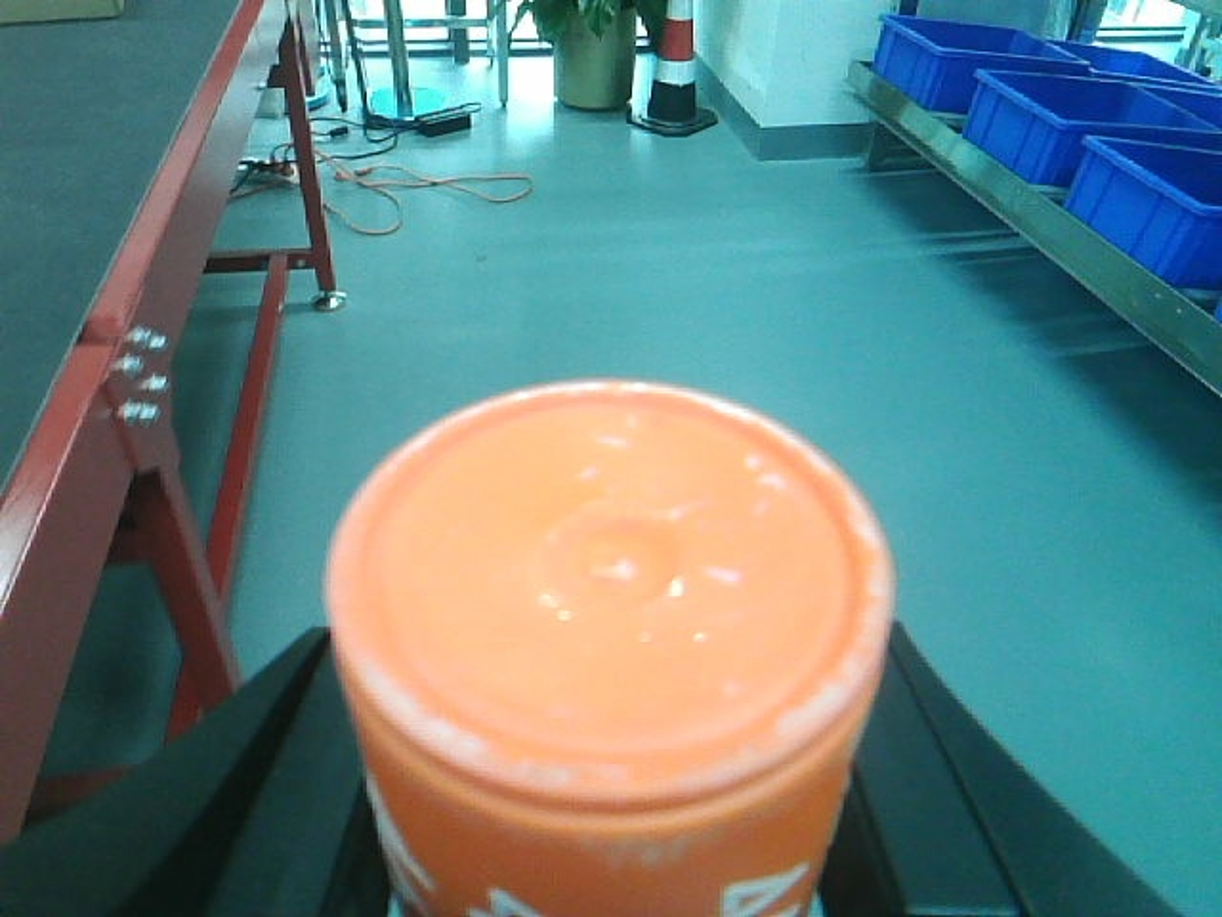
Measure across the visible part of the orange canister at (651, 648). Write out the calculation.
Real span: about 4.6 cm
Endpoints: (337, 648), (883, 648)
Span in pixels = 883 - 337 = 546 px
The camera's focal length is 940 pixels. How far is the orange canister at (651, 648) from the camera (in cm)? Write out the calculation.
Depth = focal length * real span / span in pixels = 940 * 4.6 / 546 = 7.9 cm
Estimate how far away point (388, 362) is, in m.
2.00
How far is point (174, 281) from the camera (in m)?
0.89
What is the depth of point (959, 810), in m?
0.08
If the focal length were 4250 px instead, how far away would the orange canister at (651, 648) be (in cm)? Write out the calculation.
Depth = focal length * real span / span in pixels = 4250 * 4.6 / 546 = 35.8 cm
